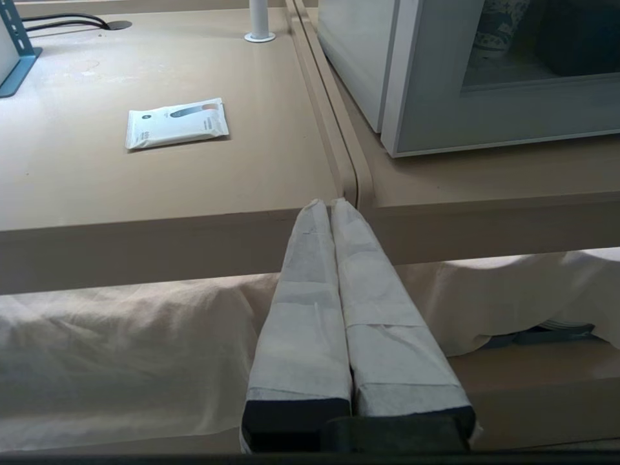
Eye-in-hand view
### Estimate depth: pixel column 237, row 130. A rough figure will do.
53 cm.

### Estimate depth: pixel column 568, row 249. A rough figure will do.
53 cm.

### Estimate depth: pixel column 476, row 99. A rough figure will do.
45 cm.

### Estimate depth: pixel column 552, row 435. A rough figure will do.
104 cm.

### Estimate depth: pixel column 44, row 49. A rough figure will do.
74 cm.

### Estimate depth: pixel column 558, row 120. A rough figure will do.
49 cm.

